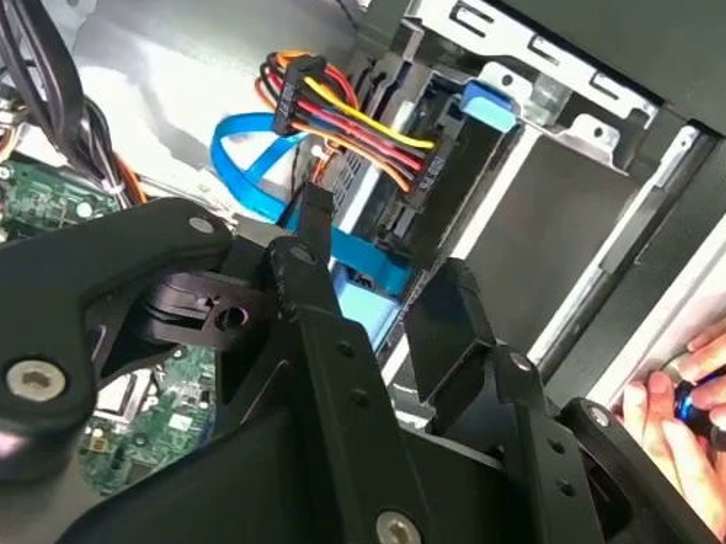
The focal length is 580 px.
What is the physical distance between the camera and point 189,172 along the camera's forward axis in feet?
1.079

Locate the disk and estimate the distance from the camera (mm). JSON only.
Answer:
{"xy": [461, 170], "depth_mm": 191}

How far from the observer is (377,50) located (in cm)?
15.5

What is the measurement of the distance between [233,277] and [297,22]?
0.768ft

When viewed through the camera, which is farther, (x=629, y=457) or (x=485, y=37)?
(x=485, y=37)

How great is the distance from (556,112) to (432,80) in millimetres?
40

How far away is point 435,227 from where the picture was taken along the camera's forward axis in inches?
7.81

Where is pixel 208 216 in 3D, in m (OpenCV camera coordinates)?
(-0.031, -0.011, 0.116)

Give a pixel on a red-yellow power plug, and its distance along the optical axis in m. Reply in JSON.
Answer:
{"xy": [300, 92], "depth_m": 0.175}

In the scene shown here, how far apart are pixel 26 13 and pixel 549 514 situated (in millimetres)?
196

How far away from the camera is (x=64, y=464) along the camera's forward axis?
2.61 inches

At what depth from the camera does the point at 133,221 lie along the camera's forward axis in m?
0.100

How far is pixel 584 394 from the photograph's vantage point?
0.210m

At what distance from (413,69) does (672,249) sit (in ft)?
0.343

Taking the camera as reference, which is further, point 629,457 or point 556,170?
point 556,170

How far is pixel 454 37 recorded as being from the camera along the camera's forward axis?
6.18 inches

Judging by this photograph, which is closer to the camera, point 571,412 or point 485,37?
point 571,412

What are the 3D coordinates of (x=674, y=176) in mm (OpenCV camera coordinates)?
(98, -30, 185)

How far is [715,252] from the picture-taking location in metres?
0.412
